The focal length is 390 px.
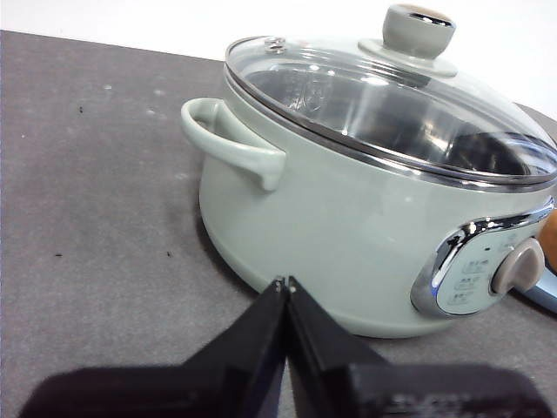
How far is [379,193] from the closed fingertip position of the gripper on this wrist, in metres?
0.097

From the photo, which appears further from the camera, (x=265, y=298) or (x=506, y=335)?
(x=506, y=335)

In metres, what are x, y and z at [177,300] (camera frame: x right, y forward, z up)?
(-0.075, 0.274, -0.063)

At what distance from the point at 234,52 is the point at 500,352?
29.9 cm

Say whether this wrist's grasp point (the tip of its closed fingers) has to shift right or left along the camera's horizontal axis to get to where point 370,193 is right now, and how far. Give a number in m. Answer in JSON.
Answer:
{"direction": "right", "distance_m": 0.045}

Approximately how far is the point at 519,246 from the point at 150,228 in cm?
26.5

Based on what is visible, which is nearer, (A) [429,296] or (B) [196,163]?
(A) [429,296]

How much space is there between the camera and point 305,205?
22.5 cm

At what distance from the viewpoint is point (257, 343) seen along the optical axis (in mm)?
87

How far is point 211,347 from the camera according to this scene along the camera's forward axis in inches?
3.37

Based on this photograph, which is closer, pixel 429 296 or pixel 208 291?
pixel 429 296

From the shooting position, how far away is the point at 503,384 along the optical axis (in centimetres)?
5.3

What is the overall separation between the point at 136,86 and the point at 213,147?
0.400 m

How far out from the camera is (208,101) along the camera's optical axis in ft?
0.842

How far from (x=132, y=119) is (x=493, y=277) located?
413 mm

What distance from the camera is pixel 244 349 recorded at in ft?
0.277

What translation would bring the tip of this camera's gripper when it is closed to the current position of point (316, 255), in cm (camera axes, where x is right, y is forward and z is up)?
(1.9, 10.2, -0.1)

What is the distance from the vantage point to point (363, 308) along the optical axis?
242 millimetres

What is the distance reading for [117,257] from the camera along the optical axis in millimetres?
292

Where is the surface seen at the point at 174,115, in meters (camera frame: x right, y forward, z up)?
(-0.142, 0.507, 0.120)

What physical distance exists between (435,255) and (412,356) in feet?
0.319

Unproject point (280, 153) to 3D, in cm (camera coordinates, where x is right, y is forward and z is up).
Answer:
(-0.2, 21.9, 3.1)

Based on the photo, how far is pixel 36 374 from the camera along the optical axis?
21.4cm

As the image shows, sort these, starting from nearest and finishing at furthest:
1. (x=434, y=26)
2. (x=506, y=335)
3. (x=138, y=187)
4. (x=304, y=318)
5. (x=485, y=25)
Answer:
(x=304, y=318)
(x=434, y=26)
(x=506, y=335)
(x=138, y=187)
(x=485, y=25)

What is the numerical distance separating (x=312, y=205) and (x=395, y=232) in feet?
0.159

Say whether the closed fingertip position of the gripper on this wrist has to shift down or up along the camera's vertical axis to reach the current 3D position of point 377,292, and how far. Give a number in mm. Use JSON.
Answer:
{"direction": "down", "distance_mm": 22}

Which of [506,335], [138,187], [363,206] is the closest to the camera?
[363,206]
